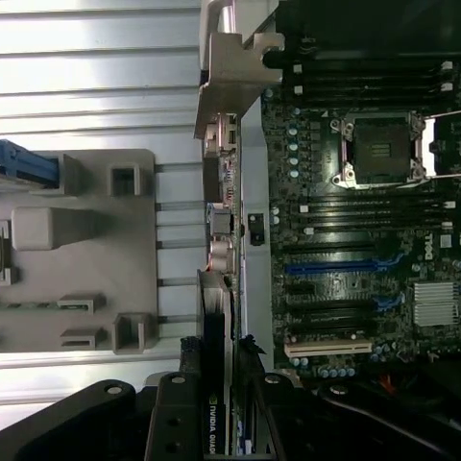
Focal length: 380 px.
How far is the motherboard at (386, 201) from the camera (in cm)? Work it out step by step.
Real size ≈ 30.5 cm
Opposite edges: (386, 60), (386, 361)
Size in the image = 361 − 60 = 301 px
Distance = focal length × real size ÷ size in the image = 380 × 30.5 ÷ 301 = 38.5 cm
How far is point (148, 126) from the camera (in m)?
0.39
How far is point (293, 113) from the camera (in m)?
0.37
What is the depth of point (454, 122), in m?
0.38
